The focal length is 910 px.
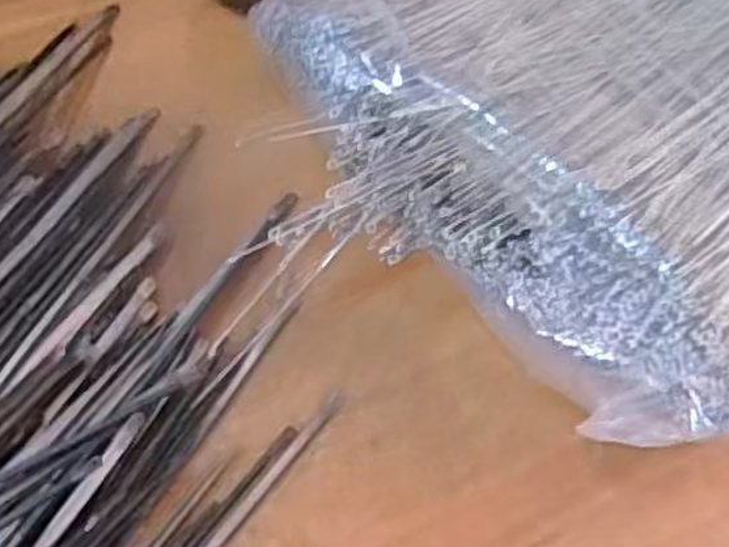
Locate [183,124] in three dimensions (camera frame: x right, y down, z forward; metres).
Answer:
(-0.077, -0.063, 0.380)

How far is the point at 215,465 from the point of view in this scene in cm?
30.3

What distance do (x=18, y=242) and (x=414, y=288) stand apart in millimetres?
145

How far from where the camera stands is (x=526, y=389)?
0.329 metres

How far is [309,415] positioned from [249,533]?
0.146ft

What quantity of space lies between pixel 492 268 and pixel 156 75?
0.186 metres

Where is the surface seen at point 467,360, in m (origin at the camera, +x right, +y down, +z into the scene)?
(0.036, 0.031, 0.332)

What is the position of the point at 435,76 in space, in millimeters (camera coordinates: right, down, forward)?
(25, -70, 321)

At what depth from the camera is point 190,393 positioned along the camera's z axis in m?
0.311

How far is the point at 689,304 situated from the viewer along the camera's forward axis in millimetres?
270

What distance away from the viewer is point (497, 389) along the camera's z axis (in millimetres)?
328

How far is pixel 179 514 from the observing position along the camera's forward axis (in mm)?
292

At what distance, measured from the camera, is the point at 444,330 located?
0.336 m

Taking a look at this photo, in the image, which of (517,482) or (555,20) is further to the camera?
(555,20)

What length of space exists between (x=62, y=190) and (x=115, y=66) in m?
0.079

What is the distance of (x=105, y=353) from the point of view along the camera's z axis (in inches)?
12.17

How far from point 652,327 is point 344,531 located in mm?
114

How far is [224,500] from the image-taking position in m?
0.297

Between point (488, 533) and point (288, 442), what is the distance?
7.1cm

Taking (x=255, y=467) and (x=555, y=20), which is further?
(x=555, y=20)
